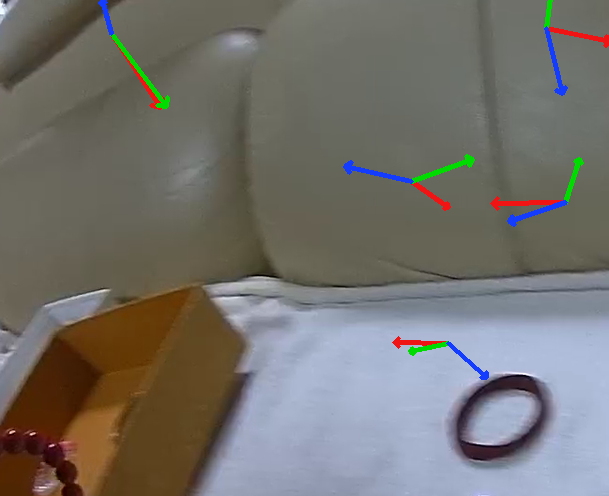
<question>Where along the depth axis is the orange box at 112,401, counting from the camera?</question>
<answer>Looking through the camera, the orange box at 112,401 is about 45.6 centimetres away.</answer>
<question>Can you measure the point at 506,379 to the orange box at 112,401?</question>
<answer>Measured point to point, the point at 506,379 and the orange box at 112,401 are 32.7 centimetres apart.</answer>
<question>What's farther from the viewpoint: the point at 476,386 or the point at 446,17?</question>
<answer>Checking the point at 476,386 against the point at 446,17, the farther from the camera turns out to be the point at 446,17.</answer>
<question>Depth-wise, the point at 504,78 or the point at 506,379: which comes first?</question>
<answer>Of the point at 504,78 and the point at 506,379, the shallower in depth is the point at 506,379.</answer>
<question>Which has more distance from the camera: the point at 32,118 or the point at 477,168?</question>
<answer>Of the point at 477,168 and the point at 32,118, the more remote from the camera is the point at 32,118.</answer>
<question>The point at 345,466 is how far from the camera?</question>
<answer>The camera is separated from the point at 345,466 by 28.6 centimetres.</answer>
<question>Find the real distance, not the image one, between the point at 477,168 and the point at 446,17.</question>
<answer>The straight-line distance between the point at 477,168 and the point at 446,17 is 11.3 centimetres.</answer>
